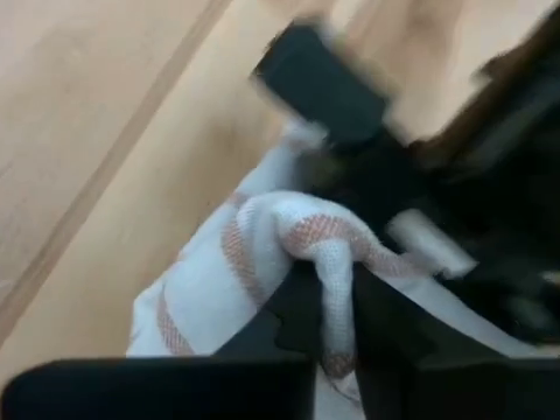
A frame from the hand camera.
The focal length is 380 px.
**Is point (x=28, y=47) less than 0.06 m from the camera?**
No.

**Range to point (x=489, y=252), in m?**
Around 0.113 m.

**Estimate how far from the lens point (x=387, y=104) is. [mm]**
I'd estimate 108 mm.

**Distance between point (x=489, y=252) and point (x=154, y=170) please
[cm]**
Straight line: 12.0 cm.

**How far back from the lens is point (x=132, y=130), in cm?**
About 14.4 cm from the camera.

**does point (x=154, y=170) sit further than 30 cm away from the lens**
No.

